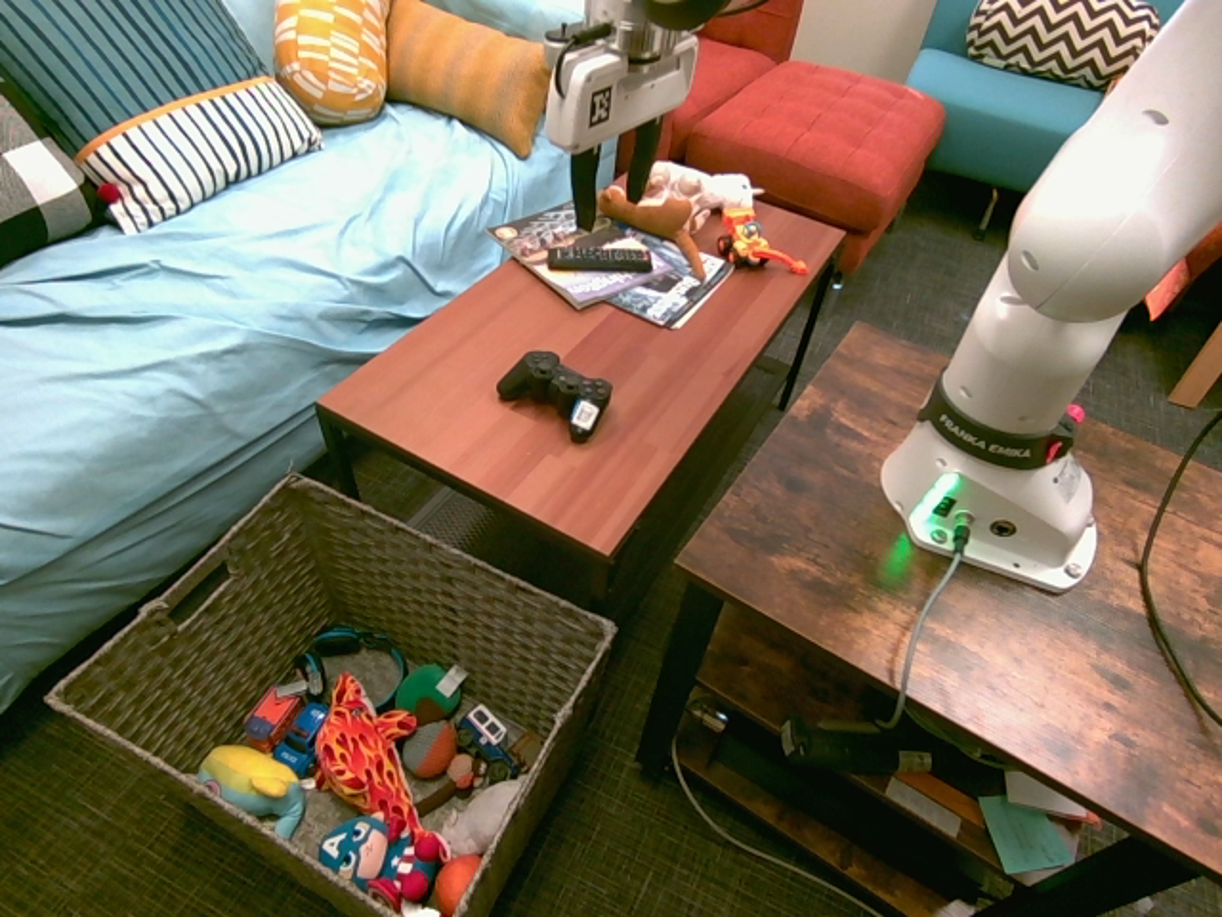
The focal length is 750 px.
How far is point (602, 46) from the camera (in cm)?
66.4
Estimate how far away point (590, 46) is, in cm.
65.1
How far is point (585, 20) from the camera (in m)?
0.667
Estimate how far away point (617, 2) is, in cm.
63.5
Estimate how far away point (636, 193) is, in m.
0.831
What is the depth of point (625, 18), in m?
0.642
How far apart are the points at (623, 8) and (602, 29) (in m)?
0.026
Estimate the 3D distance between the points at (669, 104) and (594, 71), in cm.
14.6
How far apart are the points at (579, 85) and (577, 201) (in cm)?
13.8
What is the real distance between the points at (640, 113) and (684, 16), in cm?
19.8
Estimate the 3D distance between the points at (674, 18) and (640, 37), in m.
0.120
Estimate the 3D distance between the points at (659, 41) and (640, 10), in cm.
11.3
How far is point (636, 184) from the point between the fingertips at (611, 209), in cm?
4.3
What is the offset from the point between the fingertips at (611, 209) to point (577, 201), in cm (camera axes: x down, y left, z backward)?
0.7, 3.5, 4.5
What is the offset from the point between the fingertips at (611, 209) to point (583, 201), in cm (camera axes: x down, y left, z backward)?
0.9, 2.9, 5.1
